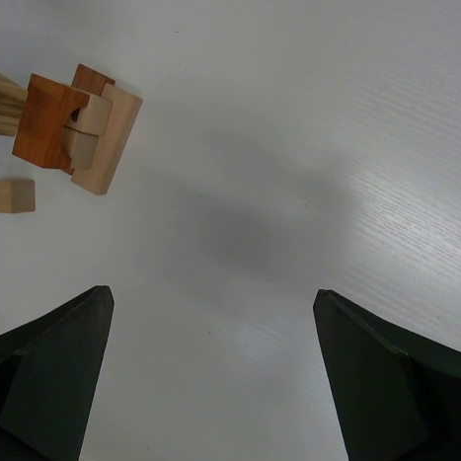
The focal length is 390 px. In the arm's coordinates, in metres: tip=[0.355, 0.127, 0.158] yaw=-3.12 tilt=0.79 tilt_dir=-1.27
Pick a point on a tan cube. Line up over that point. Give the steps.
Tan cube: at (7, 196)
Where the gripper would land: (270, 247)
Offset right in the picture: about -0.227 m
Offset up in the picture: about 0.044 m
Picture right, in the arm's axes = (cos(yaw), sin(yaw)) = (cos(-3.12), sin(-3.12)) = (-1.000, -0.022)
Picture up, in the arm's axes = (-sin(yaw), cos(yaw)) = (0.022, -1.000)
Move = offset right * picture right + offset up * picture up = -0.227 * (-1.000, -0.022) + 0.044 * (0.022, -1.000) = (0.228, -0.039) m
Target = tip + move = (0.355, 0.127) + (0.228, -0.039) = (0.583, 0.088) m
Distance to move = sqrt(0.228^2 + (-0.039)^2) = 0.231 m
Lined up before moving (within 0.02 m)? 0.231 >= 0.02, so no
